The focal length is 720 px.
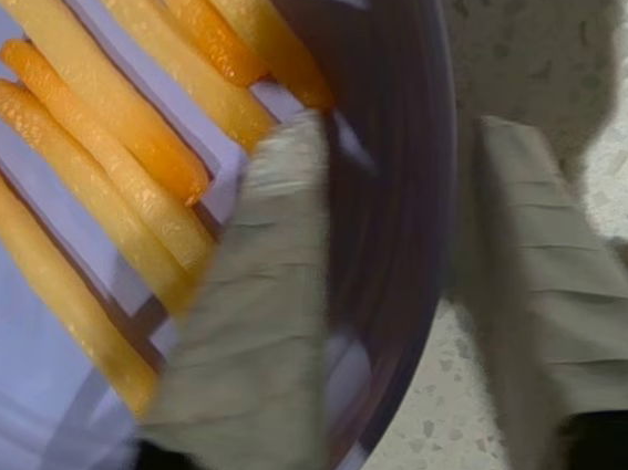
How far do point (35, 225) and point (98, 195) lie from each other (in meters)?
0.03

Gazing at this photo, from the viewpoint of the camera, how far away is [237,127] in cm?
14.1

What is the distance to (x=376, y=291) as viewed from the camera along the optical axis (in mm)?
137

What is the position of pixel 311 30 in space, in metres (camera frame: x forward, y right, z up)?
(0.133, 0.000, 0.039)

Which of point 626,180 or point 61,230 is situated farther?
point 61,230

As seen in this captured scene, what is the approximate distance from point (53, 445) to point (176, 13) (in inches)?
4.60

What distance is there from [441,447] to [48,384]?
0.10 m

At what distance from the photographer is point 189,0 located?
138 mm

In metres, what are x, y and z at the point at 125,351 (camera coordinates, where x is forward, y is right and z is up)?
(0.170, -0.043, -0.027)

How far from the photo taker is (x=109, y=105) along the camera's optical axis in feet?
0.50

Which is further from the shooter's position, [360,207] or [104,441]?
[104,441]

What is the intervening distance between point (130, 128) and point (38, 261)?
44 mm

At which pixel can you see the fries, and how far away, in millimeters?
(64, 38), 151 millimeters

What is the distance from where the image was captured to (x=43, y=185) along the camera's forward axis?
0.17 metres

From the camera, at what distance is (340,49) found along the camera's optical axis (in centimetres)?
13.1

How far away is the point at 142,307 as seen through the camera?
6.63 inches

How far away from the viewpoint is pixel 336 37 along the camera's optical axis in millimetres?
131

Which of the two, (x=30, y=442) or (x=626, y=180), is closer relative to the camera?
(x=626, y=180)
